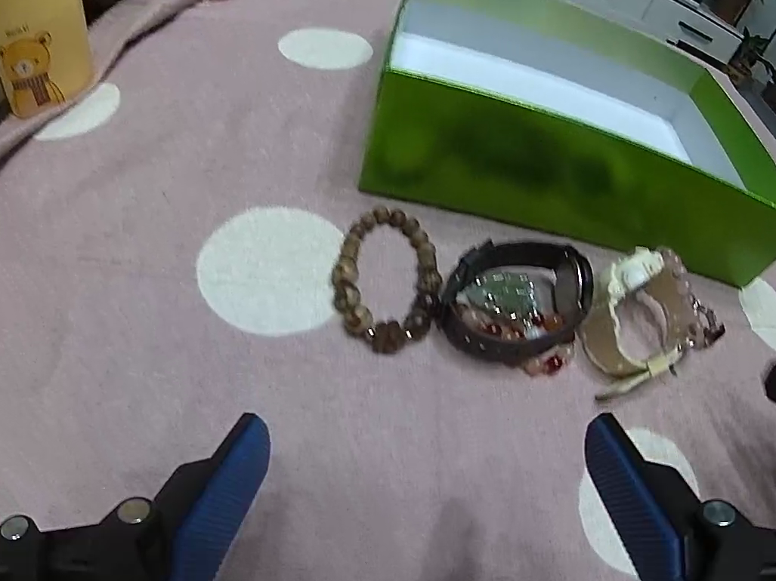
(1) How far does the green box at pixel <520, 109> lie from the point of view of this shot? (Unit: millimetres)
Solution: Close to 185 millimetres.
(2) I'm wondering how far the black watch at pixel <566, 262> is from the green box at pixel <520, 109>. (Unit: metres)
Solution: About 0.074 metres apart.
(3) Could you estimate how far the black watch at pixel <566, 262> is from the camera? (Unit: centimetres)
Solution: Depth: 21.1 centimetres.
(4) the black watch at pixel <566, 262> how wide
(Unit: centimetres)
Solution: Just about 6.4 centimetres.
